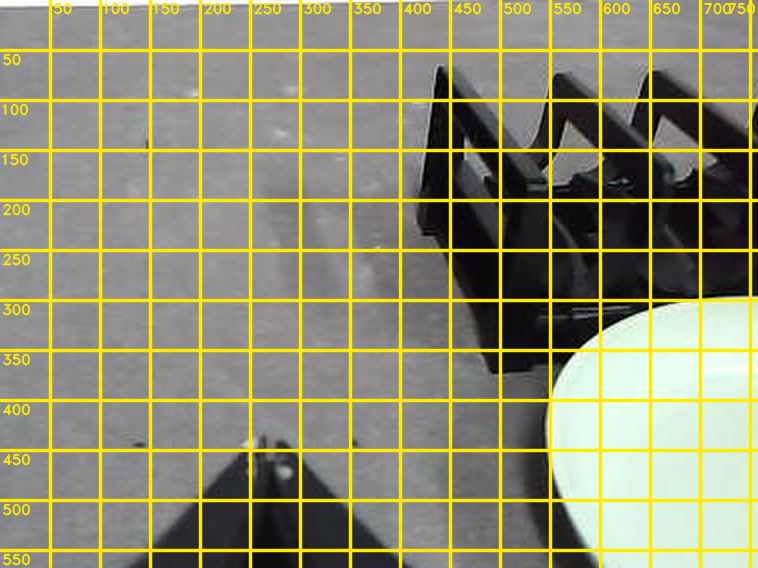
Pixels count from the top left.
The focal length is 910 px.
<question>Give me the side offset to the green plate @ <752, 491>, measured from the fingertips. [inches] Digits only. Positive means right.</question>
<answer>6</answer>
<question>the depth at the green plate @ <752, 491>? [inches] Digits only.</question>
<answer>12</answer>
